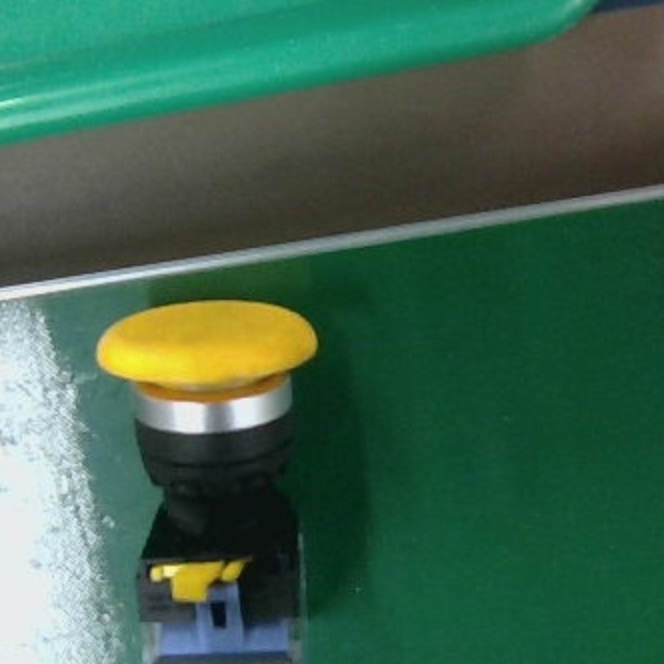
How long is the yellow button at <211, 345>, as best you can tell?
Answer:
~4.0 cm
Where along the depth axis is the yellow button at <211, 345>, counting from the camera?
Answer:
~16.2 cm
